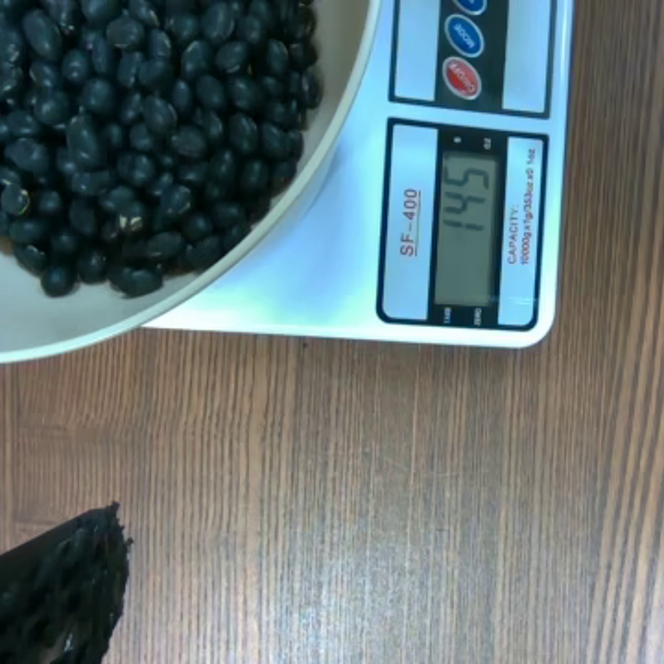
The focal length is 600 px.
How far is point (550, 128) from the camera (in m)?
0.204
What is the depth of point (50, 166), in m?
0.162
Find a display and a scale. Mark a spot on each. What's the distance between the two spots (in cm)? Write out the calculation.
Display: at (463, 286), depth ~ 20.2 cm
Scale: at (414, 260), depth ~ 19.9 cm
Offset in the image plane ~ 1.9 cm
Depth offset = 20.2 - 19.9 = 0.3 cm
Total distance = sqrt(offset in the image plane**2 + depth offset**2) = sqrt(1.9**2 + 0.3**2) = 1.9 cm
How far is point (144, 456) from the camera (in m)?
0.218
